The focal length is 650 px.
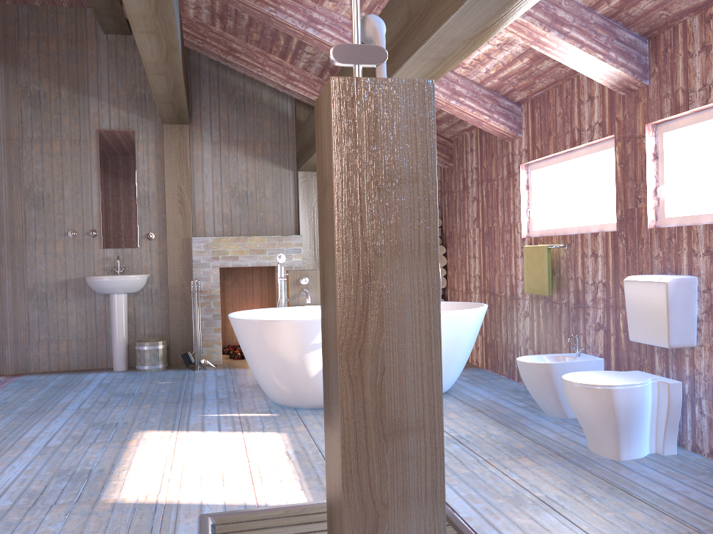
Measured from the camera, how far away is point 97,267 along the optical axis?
21.5 feet

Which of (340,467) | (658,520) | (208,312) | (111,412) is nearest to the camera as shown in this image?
(340,467)

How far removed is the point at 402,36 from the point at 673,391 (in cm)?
222

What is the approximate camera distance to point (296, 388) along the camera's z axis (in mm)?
4413

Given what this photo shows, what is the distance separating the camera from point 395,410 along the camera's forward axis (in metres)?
1.56

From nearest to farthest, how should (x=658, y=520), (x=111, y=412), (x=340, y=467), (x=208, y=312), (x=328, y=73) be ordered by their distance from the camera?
(x=340, y=467)
(x=658, y=520)
(x=111, y=412)
(x=328, y=73)
(x=208, y=312)

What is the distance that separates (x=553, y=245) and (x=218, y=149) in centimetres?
377

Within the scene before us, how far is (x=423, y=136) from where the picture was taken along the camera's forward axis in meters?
1.57

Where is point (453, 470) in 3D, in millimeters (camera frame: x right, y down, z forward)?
(472, 990, 3165)

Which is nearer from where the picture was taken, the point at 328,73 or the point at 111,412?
the point at 111,412

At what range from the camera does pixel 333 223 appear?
1.54 meters

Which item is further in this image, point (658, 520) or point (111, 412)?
point (111, 412)

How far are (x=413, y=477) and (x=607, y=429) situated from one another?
6.62 feet

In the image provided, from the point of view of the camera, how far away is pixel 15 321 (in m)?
6.38

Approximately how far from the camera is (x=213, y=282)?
6.59 metres

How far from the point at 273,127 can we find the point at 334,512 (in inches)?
226

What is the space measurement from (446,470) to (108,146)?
4.97 m

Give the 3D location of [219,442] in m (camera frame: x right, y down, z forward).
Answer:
(-0.79, 1.02, 3.76)

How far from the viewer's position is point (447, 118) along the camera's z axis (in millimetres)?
6033

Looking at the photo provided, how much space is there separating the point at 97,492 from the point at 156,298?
385cm

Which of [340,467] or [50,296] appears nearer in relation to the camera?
[340,467]

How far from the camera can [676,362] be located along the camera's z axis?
345cm

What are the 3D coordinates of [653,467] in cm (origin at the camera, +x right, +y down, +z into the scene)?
(142, 96, 313)
